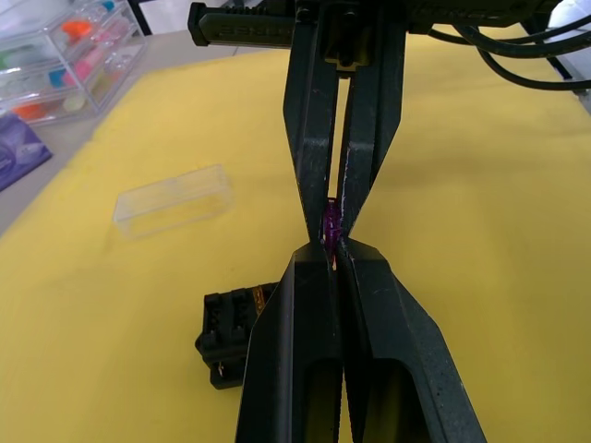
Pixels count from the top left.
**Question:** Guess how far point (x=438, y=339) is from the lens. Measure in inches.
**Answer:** about 2.5 inches

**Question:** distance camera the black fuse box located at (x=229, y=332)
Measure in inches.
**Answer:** about 7.4 inches

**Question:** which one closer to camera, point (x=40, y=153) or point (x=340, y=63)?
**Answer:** point (x=340, y=63)

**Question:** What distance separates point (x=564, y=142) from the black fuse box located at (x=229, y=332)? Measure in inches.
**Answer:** about 10.8 inches

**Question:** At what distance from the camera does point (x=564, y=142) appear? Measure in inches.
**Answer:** about 10.6 inches

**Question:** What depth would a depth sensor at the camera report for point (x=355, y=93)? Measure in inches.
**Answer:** about 4.3 inches

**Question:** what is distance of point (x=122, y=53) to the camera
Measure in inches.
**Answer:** about 24.4 inches

